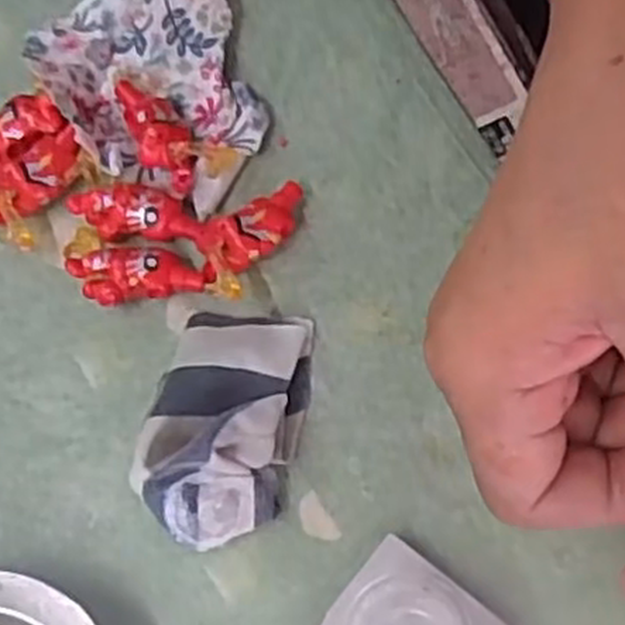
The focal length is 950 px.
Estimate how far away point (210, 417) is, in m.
0.281
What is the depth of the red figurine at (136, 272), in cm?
31.0
